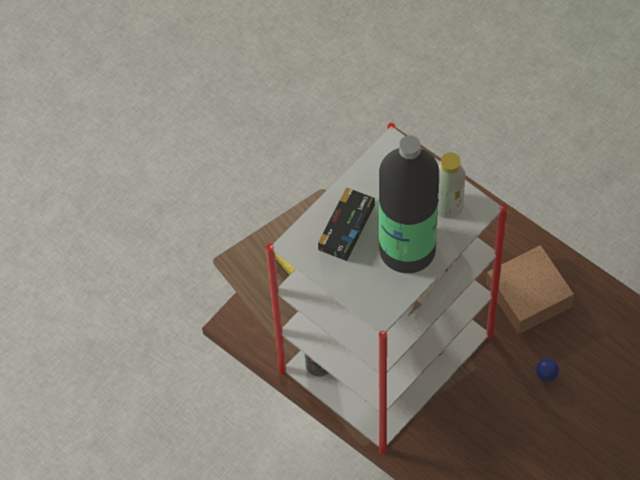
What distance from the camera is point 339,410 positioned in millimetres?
3520

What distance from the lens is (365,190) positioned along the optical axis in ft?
10.525

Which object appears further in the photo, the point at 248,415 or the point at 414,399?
the point at 248,415

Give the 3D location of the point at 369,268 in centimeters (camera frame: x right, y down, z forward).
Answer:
(7.6, 4.4, 314.2)

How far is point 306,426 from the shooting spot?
13.715ft

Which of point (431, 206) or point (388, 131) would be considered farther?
point (388, 131)

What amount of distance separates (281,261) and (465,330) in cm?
35.0

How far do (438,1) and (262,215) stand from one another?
68.0 cm

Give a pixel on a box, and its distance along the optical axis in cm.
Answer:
(346, 224), 314.9 cm

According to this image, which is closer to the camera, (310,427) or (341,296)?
(341,296)

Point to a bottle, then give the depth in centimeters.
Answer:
(451, 186), 309.4 centimeters

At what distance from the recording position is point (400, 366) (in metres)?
3.392

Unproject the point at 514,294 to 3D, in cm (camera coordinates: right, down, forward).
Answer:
(33.9, 9.5, 356.7)

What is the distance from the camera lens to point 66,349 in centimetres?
427.8

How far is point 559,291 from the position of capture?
11.705ft

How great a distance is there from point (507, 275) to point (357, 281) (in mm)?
528

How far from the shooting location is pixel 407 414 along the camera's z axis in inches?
138.30

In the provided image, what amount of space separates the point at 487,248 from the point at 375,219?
237 mm

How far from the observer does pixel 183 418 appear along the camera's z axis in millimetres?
4196
